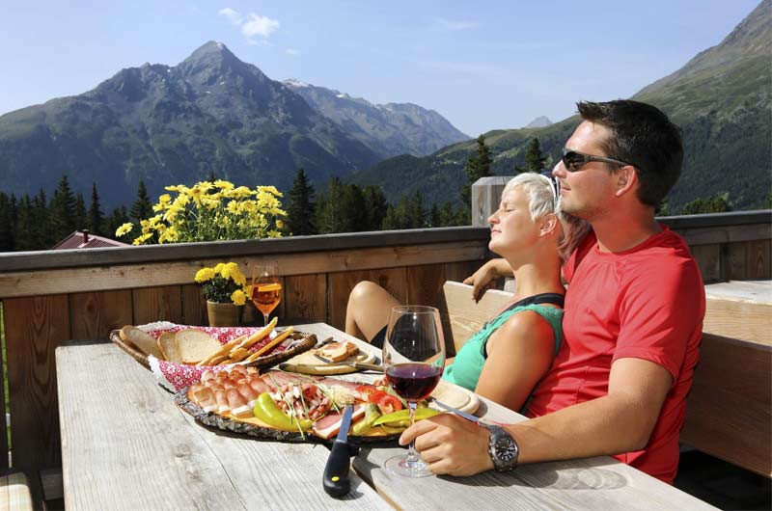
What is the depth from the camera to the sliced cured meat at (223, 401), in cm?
160.4
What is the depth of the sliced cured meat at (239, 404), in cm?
157.8
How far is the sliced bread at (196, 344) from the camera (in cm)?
233.0
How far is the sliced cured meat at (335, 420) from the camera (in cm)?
148.4
